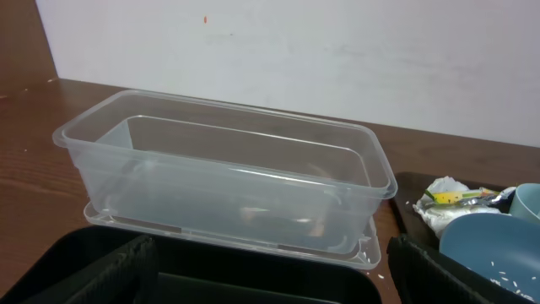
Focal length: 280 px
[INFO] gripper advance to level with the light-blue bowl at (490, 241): 16.0 cm.
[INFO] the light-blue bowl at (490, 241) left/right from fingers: 24.7 cm to the right.
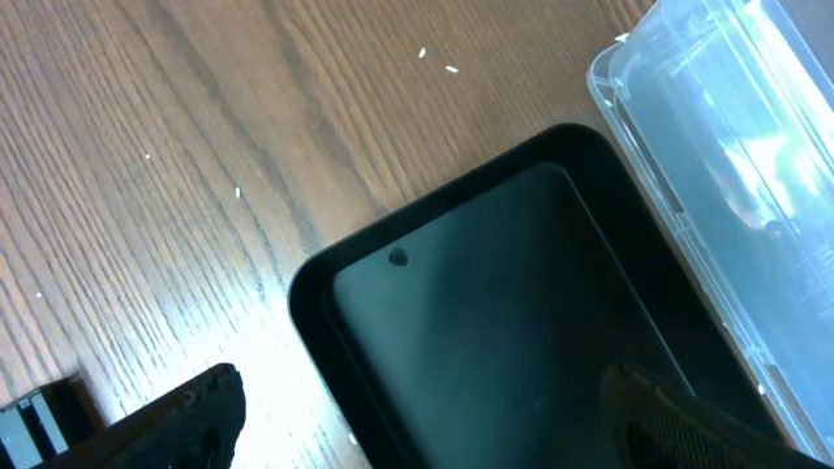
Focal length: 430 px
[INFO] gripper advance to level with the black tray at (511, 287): 14.5 cm.
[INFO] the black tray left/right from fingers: 5.5 cm to the right.
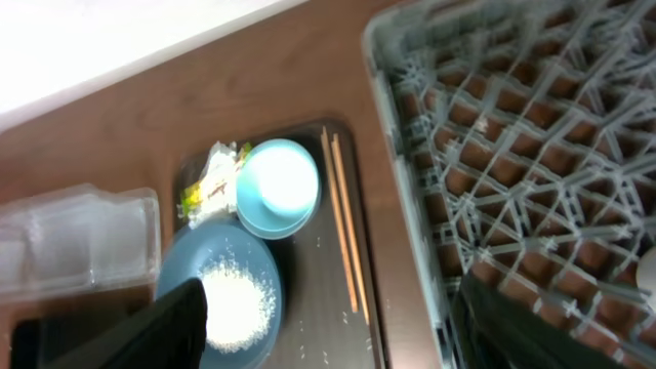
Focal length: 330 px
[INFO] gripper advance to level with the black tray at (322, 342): 22.9 cm.
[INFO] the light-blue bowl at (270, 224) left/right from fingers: 7.6 cm to the left.
